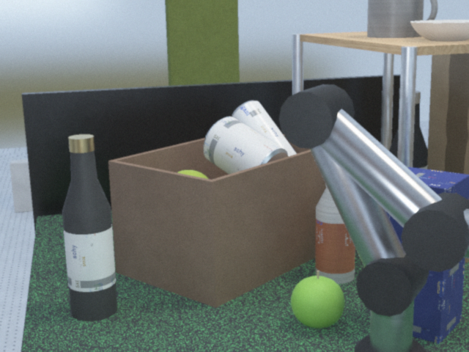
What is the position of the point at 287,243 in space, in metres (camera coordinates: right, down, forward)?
(0.077, 0.097, 1.031)

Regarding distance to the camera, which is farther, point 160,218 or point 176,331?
point 160,218

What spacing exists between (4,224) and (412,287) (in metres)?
3.051

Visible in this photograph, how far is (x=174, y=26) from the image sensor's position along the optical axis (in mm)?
2561

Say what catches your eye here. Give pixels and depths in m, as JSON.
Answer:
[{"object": "bowl", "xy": [442, 29], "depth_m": 1.011}]

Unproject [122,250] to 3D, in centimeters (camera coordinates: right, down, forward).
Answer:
(-16.3, 10.8, 103.2)

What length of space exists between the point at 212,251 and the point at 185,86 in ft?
1.830

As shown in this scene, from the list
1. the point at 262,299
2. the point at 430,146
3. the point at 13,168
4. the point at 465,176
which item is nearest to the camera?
the point at 465,176

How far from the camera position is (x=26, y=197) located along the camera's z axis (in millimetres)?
3626

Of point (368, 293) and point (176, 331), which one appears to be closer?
point (368, 293)

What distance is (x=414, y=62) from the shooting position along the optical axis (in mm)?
948

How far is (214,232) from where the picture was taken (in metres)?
0.902

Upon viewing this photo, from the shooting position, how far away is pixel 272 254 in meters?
1.006

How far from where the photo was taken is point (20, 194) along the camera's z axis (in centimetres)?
361.6

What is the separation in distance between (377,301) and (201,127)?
780mm

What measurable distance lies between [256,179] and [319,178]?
0.499ft

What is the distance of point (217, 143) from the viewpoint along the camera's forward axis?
3.345 ft

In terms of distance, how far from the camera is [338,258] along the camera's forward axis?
0.984 meters
